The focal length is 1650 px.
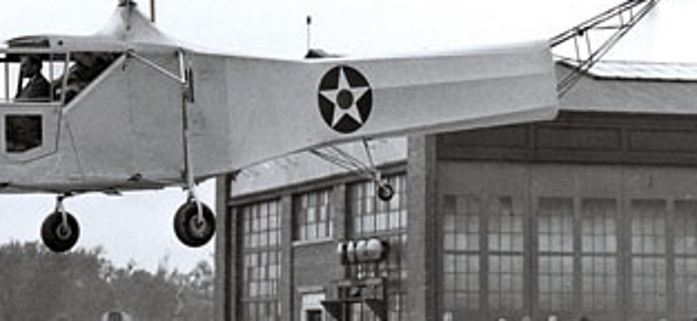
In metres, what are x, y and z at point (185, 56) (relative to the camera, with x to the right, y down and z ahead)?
(-1.94, -1.24, 19.70)

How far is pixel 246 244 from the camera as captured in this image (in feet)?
185

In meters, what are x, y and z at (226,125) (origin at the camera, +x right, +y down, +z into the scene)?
(-1.47, -0.42, 19.83)

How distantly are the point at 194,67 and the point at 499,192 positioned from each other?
25299 millimetres

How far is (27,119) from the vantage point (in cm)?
1825

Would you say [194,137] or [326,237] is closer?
[194,137]

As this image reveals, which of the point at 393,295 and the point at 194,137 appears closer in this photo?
the point at 194,137

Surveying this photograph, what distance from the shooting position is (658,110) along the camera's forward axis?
1773 inches

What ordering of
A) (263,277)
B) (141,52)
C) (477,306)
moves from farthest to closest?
1. (263,277)
2. (477,306)
3. (141,52)

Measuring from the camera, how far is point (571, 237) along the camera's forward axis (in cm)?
4470

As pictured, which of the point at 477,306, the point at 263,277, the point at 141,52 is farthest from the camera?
the point at 263,277

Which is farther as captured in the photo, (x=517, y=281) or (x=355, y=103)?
(x=517, y=281)

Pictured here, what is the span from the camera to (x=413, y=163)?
44.1m

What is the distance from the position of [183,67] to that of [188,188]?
1.42 m

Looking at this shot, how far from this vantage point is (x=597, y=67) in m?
46.8

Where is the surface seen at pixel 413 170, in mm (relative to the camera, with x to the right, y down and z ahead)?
(1697, 266, 44096)

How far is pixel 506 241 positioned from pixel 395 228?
322cm

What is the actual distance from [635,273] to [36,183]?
28914 millimetres

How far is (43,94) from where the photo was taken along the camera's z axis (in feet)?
60.8

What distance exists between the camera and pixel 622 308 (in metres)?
44.7

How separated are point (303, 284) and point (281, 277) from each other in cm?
159

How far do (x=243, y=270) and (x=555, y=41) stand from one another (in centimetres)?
3391

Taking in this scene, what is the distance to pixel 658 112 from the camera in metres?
44.9
